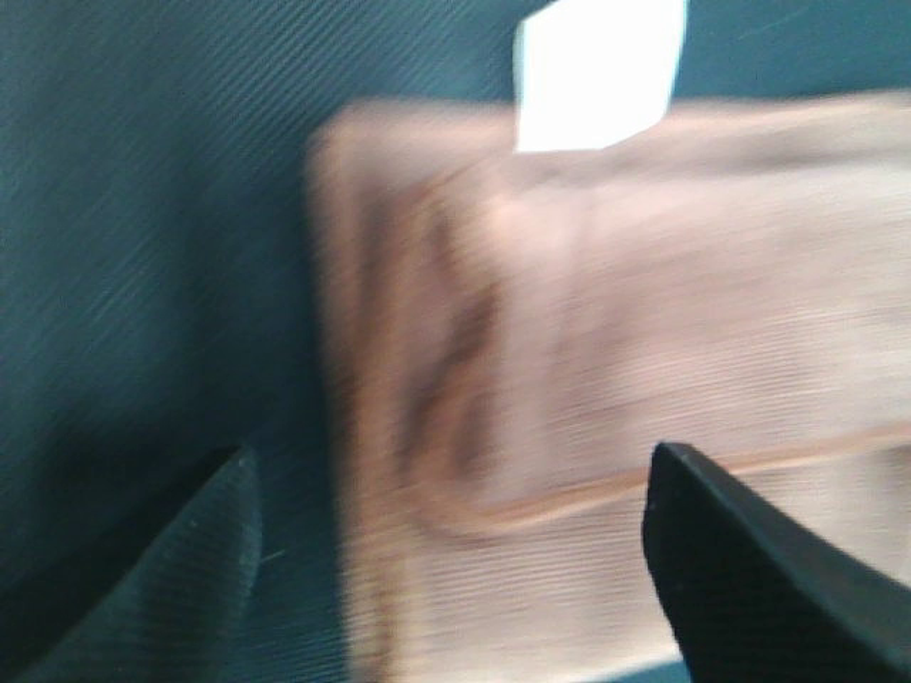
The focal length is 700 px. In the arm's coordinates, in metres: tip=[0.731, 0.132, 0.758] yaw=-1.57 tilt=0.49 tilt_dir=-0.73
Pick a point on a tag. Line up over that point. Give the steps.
Tag: pixel (597, 71)
Going straight down, the gripper lands at: (416, 468)
Error right in the image ≈ 0.040 m
Error up in the image ≈ 0.084 m
Image right, in the arm's axes = (cos(yaw), sin(yaw)) = (cos(-1.57), sin(-1.57)) = (0.001, -1.000)
Image up, in the arm's axes = (-sin(yaw), cos(yaw)) = (1.000, 0.001)
Move = error right × image right + error up × image up = 0.040 × (0.001, -1.000) + 0.084 × (1.000, 0.001) = (0.084, -0.040) m
Target = tip + move = (0.731, 0.132) + (0.084, -0.040) = (0.815, 0.092) m
Length of the move = √(0.084² + (-0.040)²) = 0.093 m
Lined up already (within 0.02 m)? 0.093 ≥ 0.02, so no
